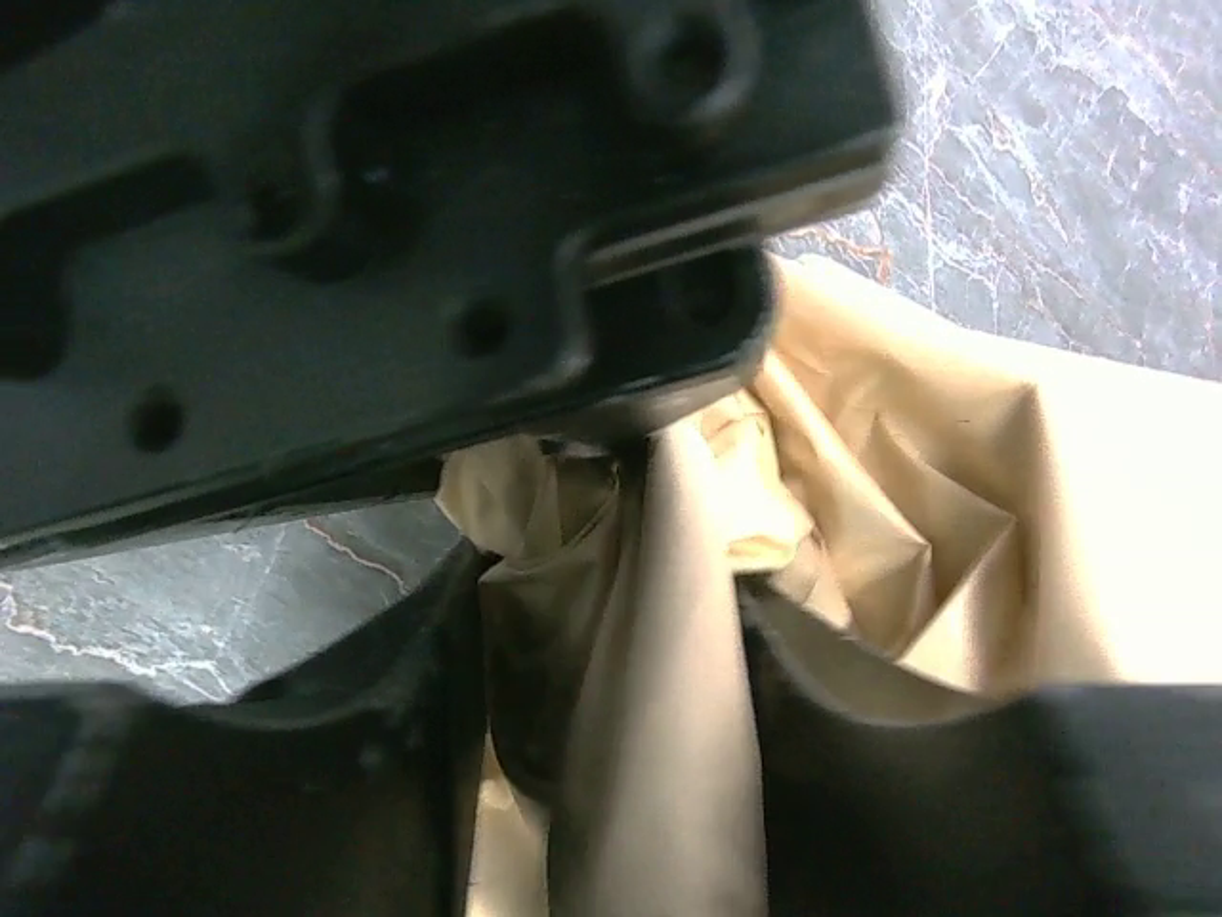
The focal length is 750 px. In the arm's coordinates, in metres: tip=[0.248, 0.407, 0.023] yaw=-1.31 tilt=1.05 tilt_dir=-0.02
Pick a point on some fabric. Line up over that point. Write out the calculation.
Fabric: pixel (978, 505)
Going straight down, the gripper lands at: (564, 549)
Offset right in the picture ≈ 0.078 m
Offset up in the picture ≈ 0.009 m
Picture right, in the arm's axes = (cos(yaw), sin(yaw)) = (cos(-1.31), sin(-1.31)) = (0.258, -0.966)
Picture up, in the arm's axes = (-sin(yaw), cos(yaw)) = (0.966, 0.258)
Move = offset right × picture right + offset up × picture up = 0.078 × (0.258, -0.966) + 0.009 × (0.966, 0.258) = (0.029, -0.073) m
Target = tip + move = (0.248, 0.407) + (0.029, -0.073) = (0.277, 0.334) m
Length of the move = √(0.029² + (-0.073)²) = 0.079 m
Lined up already (within 0.02 m)? 0.079 ≥ 0.02, so no
